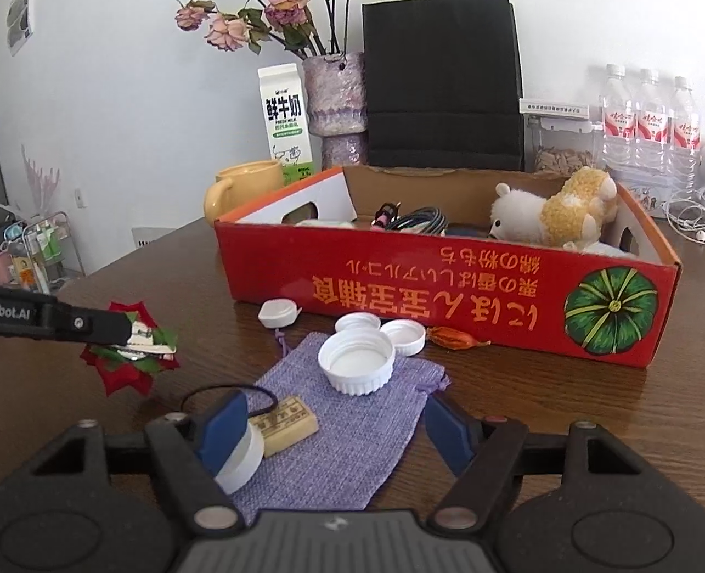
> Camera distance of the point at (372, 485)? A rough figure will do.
Depth: 16 cm.
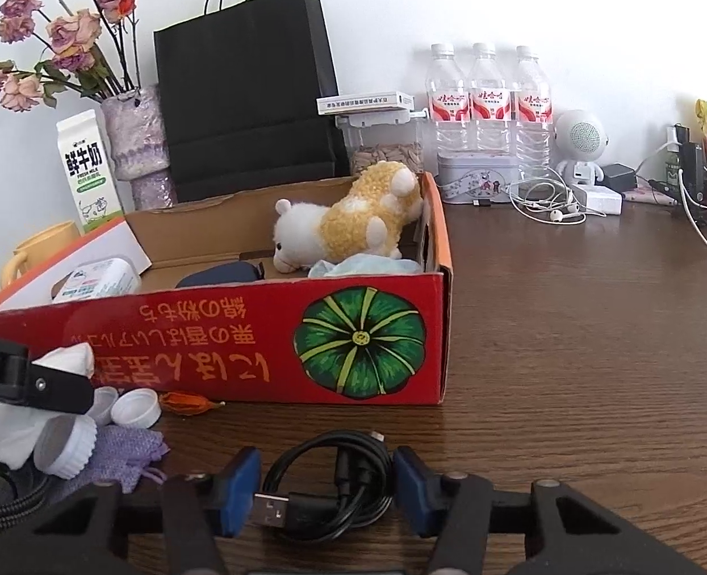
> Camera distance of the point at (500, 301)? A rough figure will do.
Depth: 29 cm.
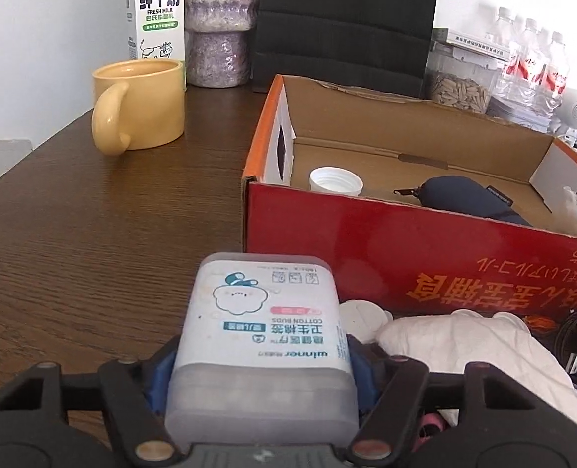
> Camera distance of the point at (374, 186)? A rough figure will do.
Depth: 32 cm.
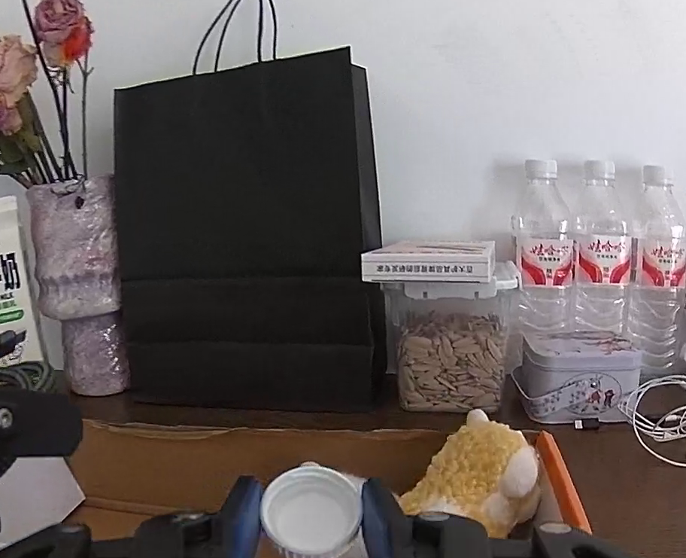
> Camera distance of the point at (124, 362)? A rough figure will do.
Depth: 58 cm.
